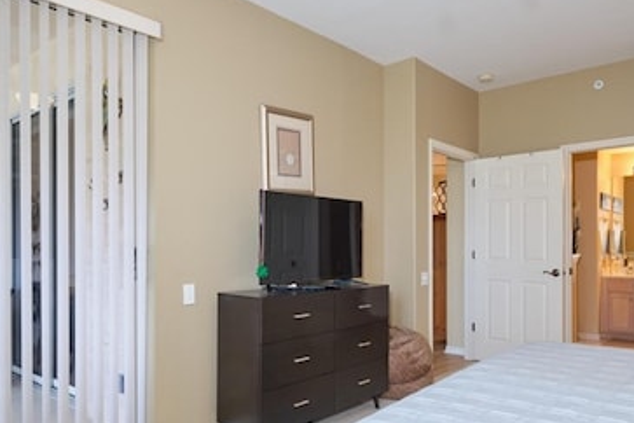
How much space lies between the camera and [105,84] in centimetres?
275

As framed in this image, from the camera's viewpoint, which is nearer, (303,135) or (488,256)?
(303,135)

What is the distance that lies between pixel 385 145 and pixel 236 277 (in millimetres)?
2010

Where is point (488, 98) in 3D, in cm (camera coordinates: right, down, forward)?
(188, -121, 520)

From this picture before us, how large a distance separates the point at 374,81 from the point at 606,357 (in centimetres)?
310

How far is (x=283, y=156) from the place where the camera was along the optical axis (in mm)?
3474

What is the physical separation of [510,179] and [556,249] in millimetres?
855

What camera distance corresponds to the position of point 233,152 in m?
3.19

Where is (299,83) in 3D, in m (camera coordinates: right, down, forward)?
(-0.11, -0.94, 3.68)

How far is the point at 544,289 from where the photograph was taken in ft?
14.7

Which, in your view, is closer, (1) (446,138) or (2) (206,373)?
(2) (206,373)

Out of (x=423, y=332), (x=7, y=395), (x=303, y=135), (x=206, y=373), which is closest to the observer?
(x=7, y=395)

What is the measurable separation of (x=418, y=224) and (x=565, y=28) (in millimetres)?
1921

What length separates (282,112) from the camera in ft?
11.4

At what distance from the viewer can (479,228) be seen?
198 inches

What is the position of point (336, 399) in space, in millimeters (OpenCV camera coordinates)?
(135, 1215, 3072)

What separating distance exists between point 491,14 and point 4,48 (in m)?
2.96

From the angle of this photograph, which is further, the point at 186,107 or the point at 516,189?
the point at 516,189

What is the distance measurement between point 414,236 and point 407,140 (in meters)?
0.86

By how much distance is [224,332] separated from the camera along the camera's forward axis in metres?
2.93

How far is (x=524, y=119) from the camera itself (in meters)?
4.89

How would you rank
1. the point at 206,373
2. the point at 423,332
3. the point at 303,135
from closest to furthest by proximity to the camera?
the point at 206,373 → the point at 303,135 → the point at 423,332

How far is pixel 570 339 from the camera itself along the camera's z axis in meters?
4.35
